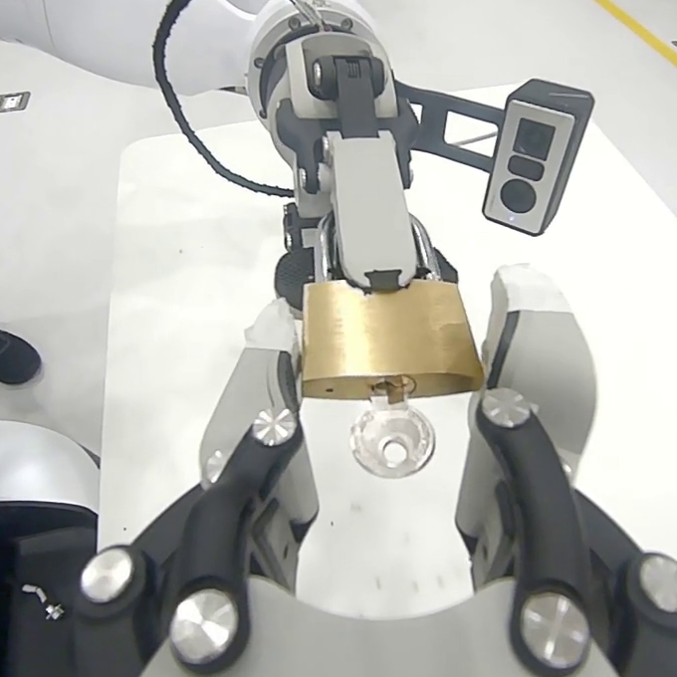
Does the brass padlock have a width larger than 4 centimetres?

No.

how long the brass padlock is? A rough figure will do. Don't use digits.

Five centimetres.

